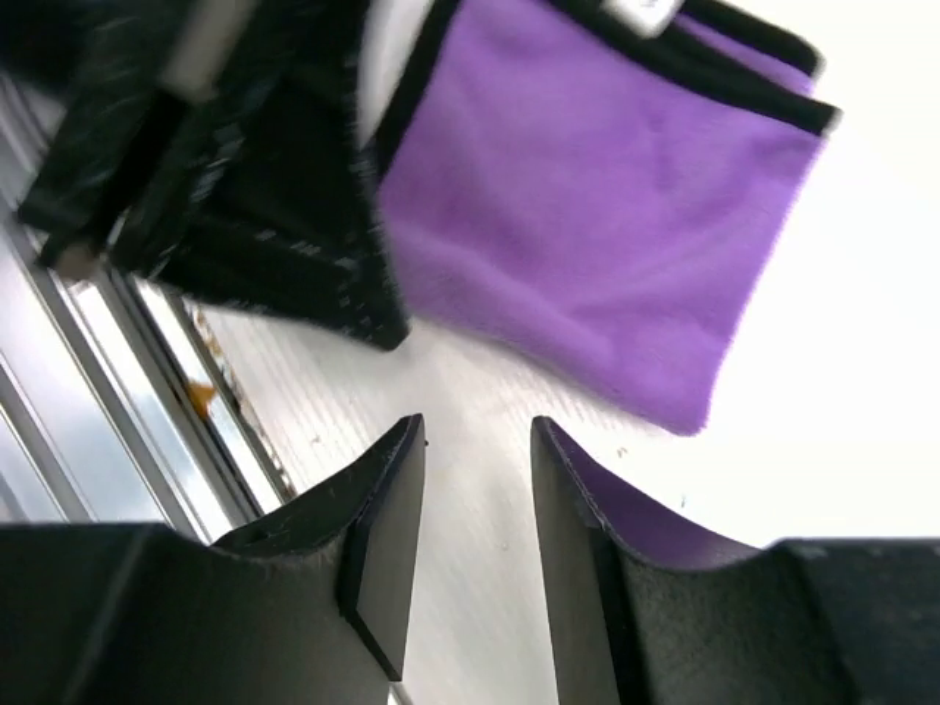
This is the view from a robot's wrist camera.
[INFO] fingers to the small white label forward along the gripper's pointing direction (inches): 6
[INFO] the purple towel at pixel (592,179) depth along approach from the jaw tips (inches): 4
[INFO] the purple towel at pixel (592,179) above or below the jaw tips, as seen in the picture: above
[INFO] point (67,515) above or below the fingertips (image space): below
